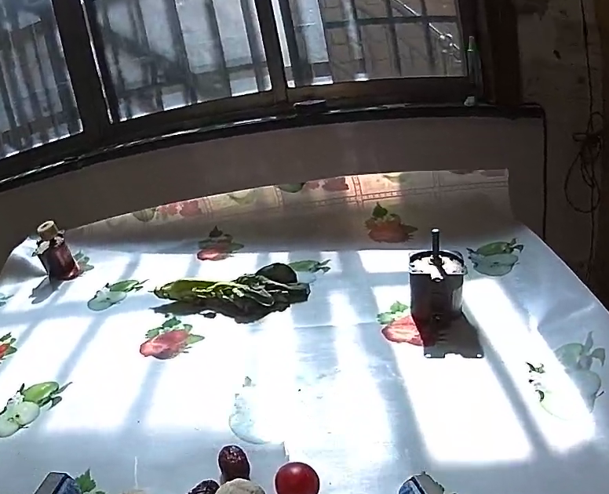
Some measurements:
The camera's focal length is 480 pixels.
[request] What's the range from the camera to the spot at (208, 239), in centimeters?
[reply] The depth is 78.3 centimeters.
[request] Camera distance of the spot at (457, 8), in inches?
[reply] I'd estimate 53.6 inches.
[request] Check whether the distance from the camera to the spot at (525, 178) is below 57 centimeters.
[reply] no
